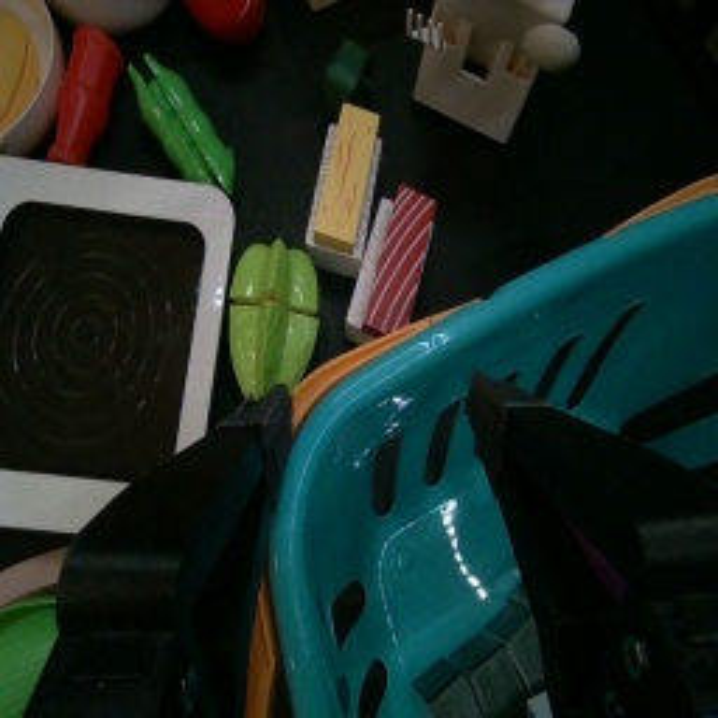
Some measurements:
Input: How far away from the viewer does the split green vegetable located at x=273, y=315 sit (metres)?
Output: 0.286 m
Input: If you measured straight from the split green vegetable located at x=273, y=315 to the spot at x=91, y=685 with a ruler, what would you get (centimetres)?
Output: 23.0 cm
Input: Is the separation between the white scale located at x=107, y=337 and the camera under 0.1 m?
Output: no
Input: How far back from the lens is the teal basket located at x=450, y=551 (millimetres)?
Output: 283 mm
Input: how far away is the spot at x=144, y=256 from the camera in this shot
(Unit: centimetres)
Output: 29.9 cm
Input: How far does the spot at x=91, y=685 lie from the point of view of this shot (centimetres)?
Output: 6.4 cm
